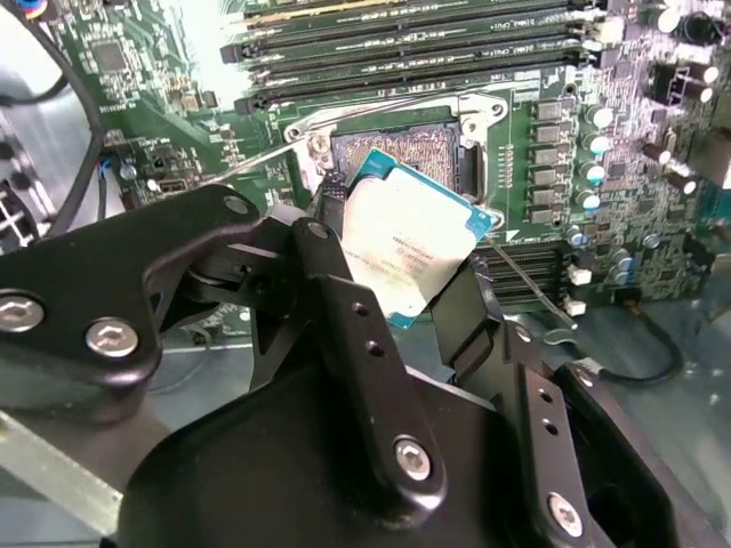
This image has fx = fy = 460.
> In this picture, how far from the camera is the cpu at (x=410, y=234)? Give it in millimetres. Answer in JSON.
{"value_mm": 142}
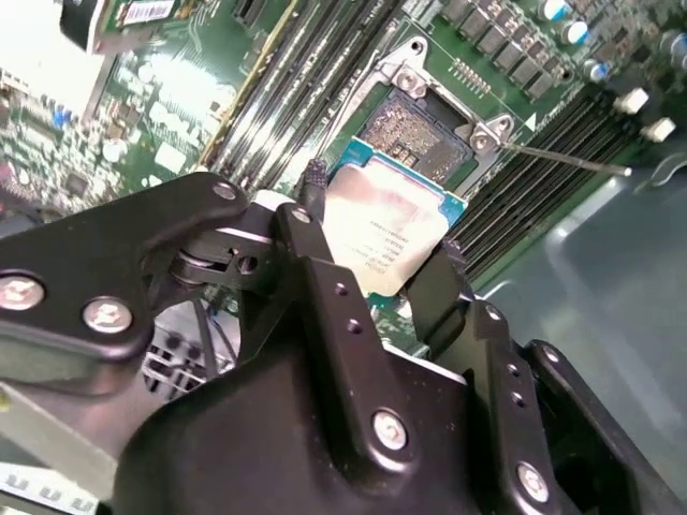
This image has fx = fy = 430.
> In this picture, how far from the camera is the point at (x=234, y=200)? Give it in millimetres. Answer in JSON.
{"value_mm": 104}
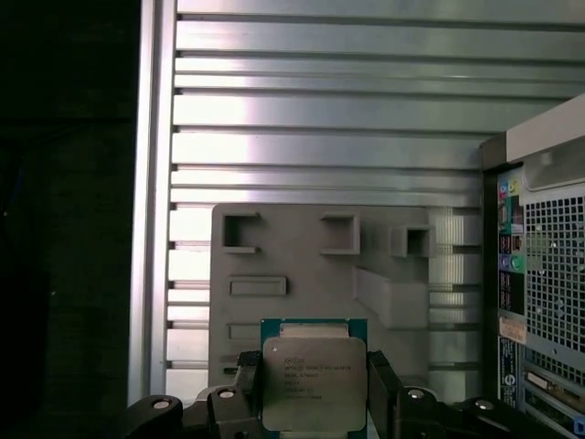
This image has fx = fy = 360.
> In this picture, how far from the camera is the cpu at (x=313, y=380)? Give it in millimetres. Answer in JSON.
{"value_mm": 147}
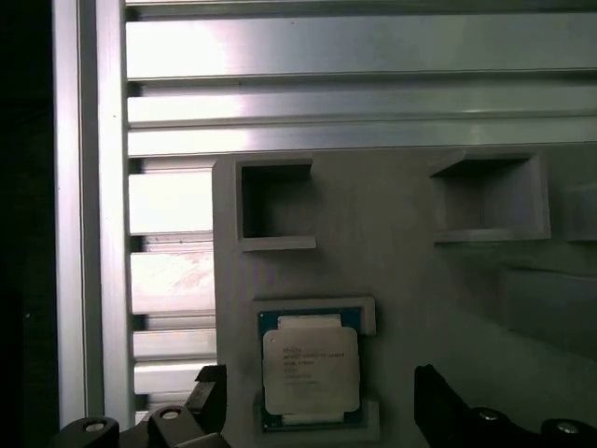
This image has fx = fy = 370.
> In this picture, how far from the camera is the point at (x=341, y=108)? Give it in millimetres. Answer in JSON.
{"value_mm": 192}
